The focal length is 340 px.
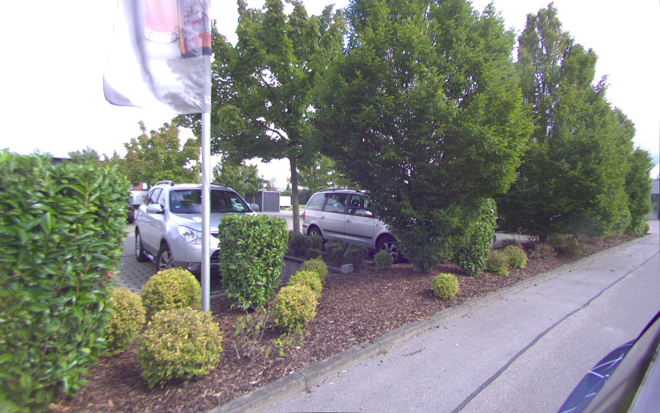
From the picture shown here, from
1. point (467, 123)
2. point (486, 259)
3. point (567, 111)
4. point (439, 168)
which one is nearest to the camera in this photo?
point (467, 123)

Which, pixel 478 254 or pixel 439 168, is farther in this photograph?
pixel 478 254

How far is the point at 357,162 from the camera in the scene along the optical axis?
20.2ft

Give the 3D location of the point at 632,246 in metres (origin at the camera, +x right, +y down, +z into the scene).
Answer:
(10.81, 1.51, 12.02)

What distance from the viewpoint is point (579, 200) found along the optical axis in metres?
8.43

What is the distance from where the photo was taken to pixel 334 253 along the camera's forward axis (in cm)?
740

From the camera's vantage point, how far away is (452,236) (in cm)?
543

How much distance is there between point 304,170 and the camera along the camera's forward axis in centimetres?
855

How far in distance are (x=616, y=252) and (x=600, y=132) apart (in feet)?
15.4

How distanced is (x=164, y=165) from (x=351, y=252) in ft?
48.6

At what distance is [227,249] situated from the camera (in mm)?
4278

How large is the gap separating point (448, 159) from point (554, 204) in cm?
455

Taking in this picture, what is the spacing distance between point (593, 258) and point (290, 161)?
849 centimetres

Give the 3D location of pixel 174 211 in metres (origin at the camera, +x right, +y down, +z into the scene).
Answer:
(-3.15, 0.18, 7.10)

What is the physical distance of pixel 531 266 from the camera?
24.0 ft

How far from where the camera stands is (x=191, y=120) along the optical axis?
8.16m

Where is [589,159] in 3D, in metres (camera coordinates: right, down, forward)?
(6.41, -1.01, 8.31)

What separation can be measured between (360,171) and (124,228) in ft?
13.8

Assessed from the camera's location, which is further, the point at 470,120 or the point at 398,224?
the point at 398,224

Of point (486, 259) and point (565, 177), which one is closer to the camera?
point (486, 259)

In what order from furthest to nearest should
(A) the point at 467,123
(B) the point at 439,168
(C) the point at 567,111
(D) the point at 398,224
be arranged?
(C) the point at 567,111, (D) the point at 398,224, (B) the point at 439,168, (A) the point at 467,123

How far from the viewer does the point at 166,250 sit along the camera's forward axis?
5.54 meters

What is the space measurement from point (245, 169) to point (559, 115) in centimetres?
3290
